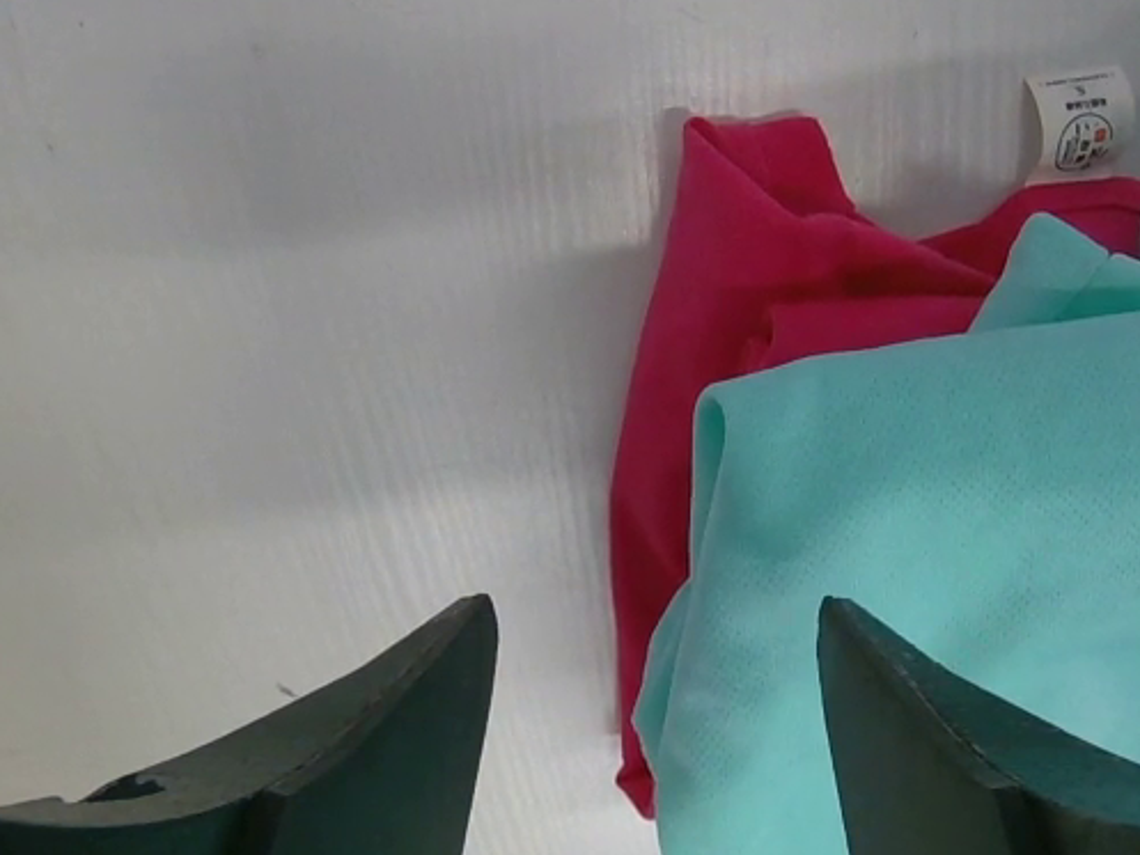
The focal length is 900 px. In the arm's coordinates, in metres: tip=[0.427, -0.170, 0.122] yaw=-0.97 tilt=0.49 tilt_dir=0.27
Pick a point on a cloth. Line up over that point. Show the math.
Cloth: pixel (778, 278)
Where the gripper would land: (592, 414)
Error right in the picture ≈ 0.039 m
Error up in the picture ≈ 0.042 m
Picture right, in the arm's axes = (cos(yaw), sin(yaw)) = (cos(-0.97), sin(-0.97)) = (0.565, -0.825)
Picture up, in the arm's axes = (-sin(yaw), cos(yaw)) = (0.825, 0.565)
Move = error right · picture right + error up · picture up = 0.039 · (0.565, -0.825) + 0.042 · (0.825, 0.565) = (0.057, -0.008) m
Goal = tip + move = (0.427, -0.170) + (0.057, -0.008) = (0.484, -0.178) m
Distance to move = √(0.057² + (-0.008)²) = 0.058 m
Lined up before moving (within 0.02 m)? 0.058 ≥ 0.02, so no
